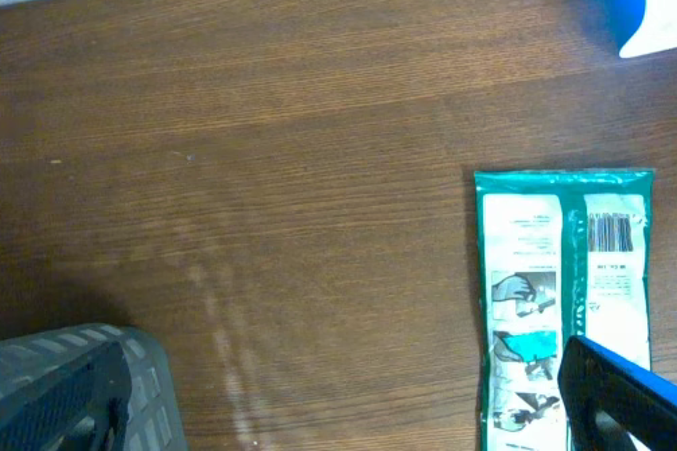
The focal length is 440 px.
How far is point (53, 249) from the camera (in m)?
0.396
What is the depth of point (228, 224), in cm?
38.5
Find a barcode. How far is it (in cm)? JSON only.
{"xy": [610, 236], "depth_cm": 34.6}
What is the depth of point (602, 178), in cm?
35.3
